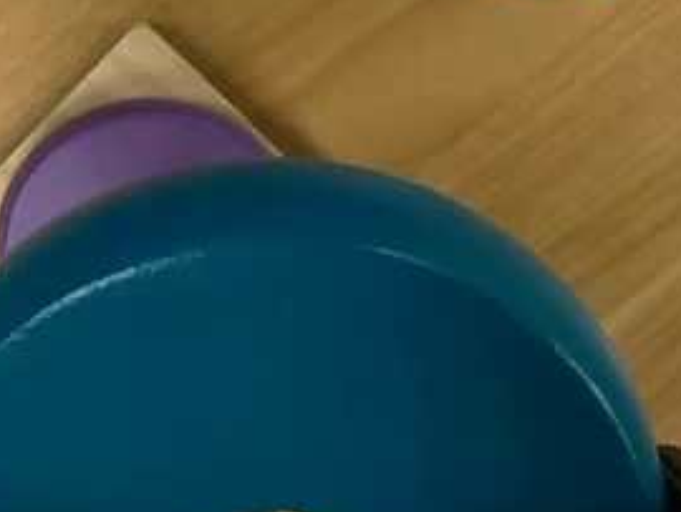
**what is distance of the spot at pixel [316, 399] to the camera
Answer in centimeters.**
Looks like 7cm.

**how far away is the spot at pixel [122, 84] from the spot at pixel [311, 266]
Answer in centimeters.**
It comes to 20cm.

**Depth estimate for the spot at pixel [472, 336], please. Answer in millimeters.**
Roughly 72mm.

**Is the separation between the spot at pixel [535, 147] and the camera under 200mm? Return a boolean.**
false

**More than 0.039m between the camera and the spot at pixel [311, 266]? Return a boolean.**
true

